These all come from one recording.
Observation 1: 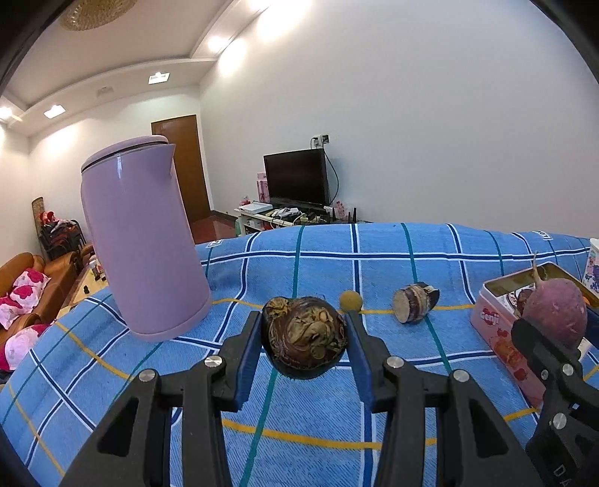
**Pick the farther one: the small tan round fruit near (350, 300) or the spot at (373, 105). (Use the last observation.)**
The spot at (373, 105)

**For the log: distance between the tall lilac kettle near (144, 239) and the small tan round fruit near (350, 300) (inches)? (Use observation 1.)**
9.1 inches

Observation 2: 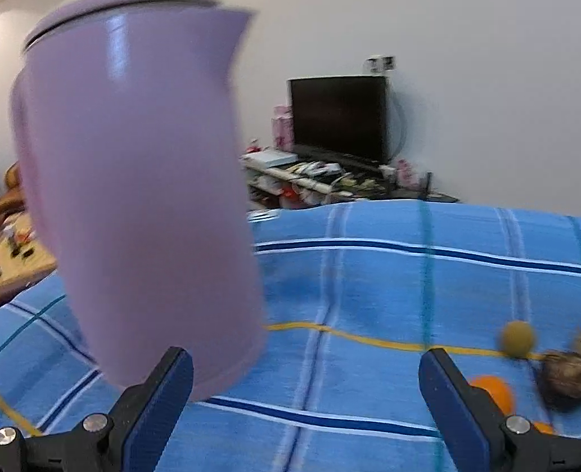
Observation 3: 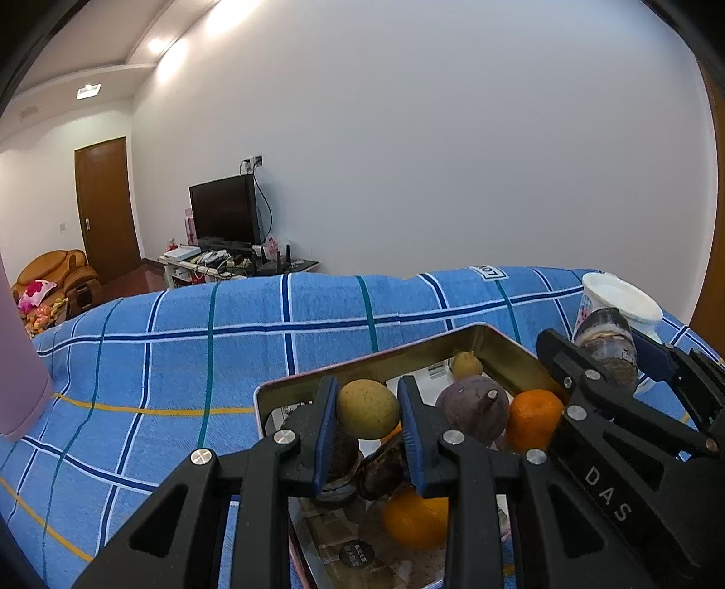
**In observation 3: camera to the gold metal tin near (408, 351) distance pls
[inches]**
8.3 inches

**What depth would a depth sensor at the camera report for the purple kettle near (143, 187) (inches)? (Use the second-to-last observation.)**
5.7 inches

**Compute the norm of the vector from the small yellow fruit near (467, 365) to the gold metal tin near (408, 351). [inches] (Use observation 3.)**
2.0 inches

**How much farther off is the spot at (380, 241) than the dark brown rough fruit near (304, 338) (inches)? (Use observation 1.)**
8.3 inches

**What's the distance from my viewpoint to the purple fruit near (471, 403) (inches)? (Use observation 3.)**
5.8 inches

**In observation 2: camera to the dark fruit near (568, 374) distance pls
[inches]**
5.7 inches

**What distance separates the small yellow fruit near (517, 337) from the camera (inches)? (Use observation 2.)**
7.5 inches

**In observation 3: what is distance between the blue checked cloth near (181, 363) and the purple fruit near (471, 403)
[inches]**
9.7 inches

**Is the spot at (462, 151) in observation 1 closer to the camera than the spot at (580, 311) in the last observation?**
No

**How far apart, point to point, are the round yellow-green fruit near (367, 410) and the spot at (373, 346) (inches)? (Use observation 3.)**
5.9 inches

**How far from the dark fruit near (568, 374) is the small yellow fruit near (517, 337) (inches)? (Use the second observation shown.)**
2.0 inches

